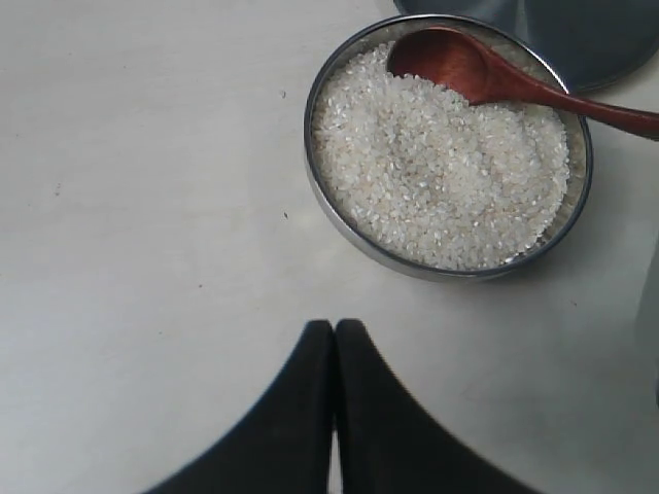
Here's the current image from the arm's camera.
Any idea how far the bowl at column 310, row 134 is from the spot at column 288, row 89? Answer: Roughly 9.5cm
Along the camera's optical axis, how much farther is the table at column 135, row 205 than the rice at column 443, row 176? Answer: Roughly 3.7cm
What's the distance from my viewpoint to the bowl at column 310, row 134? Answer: Roughly 23.2cm
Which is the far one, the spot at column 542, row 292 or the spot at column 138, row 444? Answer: The spot at column 542, row 292
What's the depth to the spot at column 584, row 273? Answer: Roughly 29.3cm
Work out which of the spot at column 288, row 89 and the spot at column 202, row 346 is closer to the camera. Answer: The spot at column 202, row 346
